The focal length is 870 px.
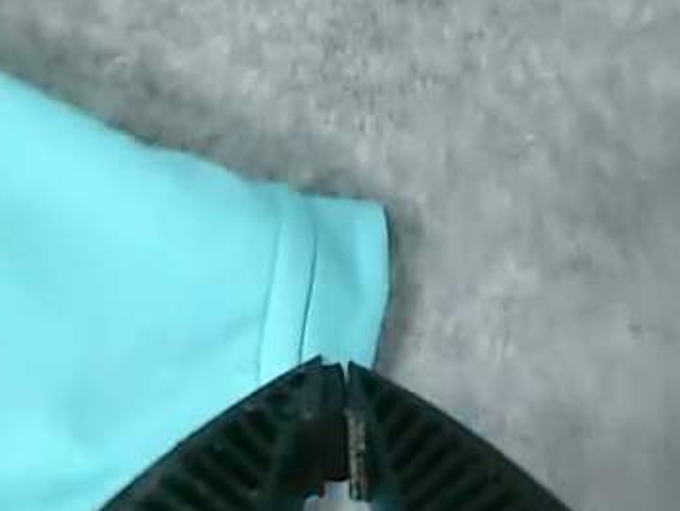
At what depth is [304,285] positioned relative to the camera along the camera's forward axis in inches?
6.47

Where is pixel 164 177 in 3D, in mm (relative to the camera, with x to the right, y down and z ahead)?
(-32, -14, 160)

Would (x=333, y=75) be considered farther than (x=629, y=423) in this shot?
No

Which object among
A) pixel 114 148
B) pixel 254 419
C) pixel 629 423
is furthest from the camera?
pixel 629 423

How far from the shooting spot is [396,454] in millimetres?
112

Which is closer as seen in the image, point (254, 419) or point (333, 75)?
point (254, 419)

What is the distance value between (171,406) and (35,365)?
0.026 meters

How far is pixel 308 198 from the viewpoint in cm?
16.4

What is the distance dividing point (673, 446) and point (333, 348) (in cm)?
8.2

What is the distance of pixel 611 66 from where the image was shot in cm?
16.1

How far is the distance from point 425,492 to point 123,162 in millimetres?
87

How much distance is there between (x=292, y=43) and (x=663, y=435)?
11.5 centimetres

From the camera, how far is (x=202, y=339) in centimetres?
16.9

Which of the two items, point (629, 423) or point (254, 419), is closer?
point (254, 419)

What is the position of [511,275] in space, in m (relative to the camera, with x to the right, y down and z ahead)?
(0.035, 0.004, 0.175)

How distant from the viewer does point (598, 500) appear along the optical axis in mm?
193

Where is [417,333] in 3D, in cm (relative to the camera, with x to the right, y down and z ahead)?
(1.6, 1.6, 17.9)

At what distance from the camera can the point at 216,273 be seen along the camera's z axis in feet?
0.540

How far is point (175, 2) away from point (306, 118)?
30 millimetres

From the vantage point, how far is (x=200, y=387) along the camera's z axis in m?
0.173

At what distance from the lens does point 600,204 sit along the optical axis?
0.170 m

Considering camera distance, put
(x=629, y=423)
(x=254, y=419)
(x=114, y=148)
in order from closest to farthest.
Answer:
(x=254, y=419), (x=114, y=148), (x=629, y=423)

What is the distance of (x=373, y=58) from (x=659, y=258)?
2.78 inches
